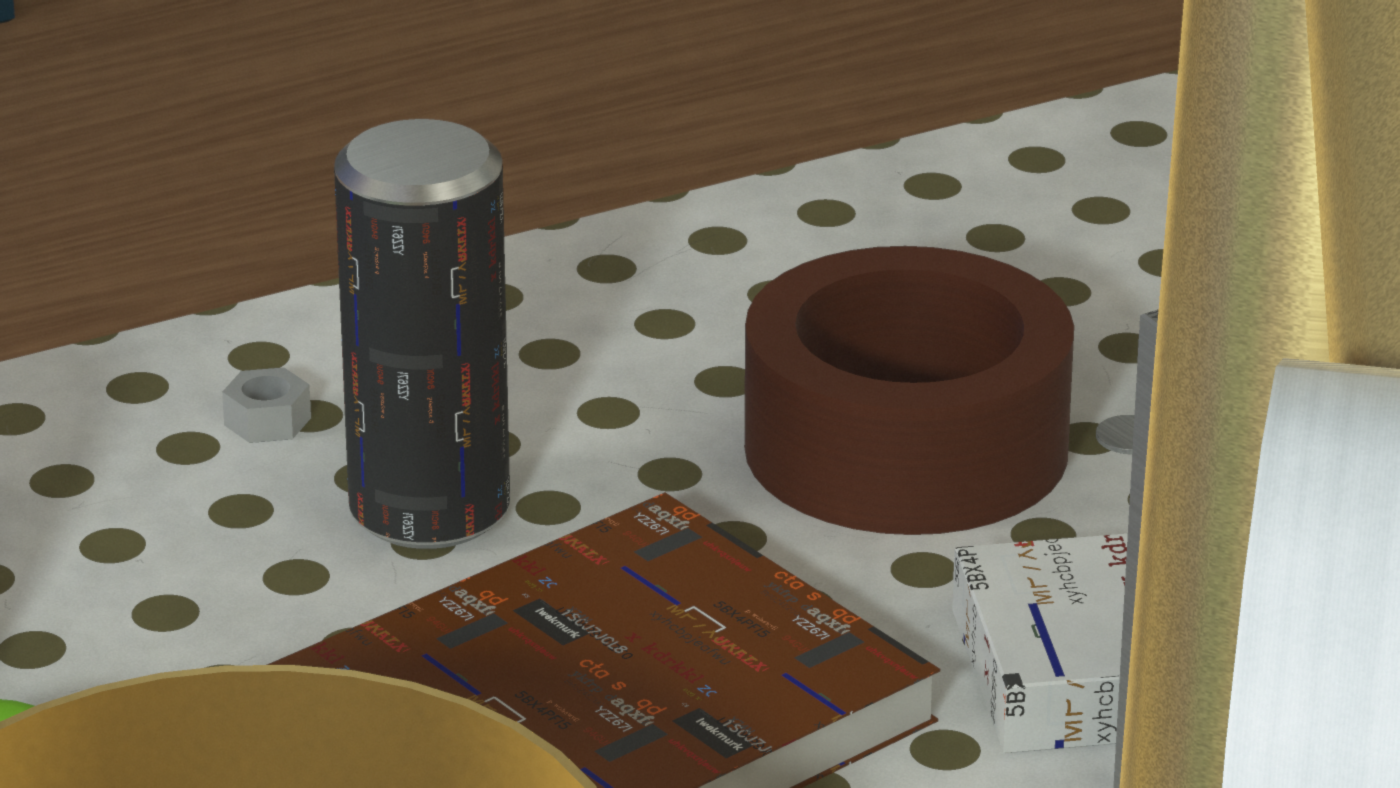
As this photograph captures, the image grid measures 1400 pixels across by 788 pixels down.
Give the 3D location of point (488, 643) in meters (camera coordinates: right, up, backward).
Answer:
(-0.065, -0.077, -1.442)

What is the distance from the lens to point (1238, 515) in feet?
3.17

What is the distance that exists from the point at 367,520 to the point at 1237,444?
602mm

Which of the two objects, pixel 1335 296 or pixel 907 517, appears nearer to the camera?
pixel 1335 296

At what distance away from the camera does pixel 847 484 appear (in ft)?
5.01

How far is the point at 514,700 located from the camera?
1415 mm

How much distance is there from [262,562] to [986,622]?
243mm

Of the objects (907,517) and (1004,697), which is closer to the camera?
(1004,697)

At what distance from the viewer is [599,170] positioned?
3.38 m

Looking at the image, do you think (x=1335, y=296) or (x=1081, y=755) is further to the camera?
(x=1081, y=755)

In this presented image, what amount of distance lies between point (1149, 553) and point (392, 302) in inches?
20.47

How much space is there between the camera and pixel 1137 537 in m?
1.35

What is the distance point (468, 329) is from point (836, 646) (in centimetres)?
15.8

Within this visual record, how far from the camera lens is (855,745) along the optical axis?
55.92 inches

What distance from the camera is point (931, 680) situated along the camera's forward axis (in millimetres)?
1432

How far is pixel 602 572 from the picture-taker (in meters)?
1.48

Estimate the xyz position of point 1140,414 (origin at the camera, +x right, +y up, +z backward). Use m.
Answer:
(0.125, -0.006, -1.333)

